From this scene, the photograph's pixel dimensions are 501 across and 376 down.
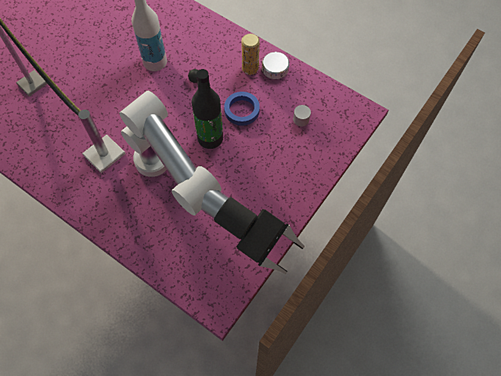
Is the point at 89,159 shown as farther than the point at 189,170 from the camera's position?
Yes

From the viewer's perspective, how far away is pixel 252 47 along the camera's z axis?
5.056ft

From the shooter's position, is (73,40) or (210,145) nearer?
(210,145)

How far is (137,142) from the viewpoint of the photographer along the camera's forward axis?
1.338 m

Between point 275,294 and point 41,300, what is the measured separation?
3.092 feet

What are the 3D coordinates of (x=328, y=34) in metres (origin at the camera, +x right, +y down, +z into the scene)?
(0.401, -0.789, 2.726)

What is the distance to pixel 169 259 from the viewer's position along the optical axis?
1.399 meters

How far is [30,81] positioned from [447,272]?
5.670ft

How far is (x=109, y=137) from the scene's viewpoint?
1.543 metres

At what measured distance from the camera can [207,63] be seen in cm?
167.8

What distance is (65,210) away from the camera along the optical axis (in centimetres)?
145.9

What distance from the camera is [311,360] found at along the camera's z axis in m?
2.032

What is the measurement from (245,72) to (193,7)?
328 mm

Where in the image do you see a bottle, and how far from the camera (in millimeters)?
(207,113), 1376 millimeters

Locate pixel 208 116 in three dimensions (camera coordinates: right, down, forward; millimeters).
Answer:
(-110, -188, 1390)

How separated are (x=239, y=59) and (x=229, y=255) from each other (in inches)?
25.65

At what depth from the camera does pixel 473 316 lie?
210.8cm

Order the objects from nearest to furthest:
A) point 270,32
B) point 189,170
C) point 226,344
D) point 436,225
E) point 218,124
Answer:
point 189,170
point 218,124
point 226,344
point 436,225
point 270,32
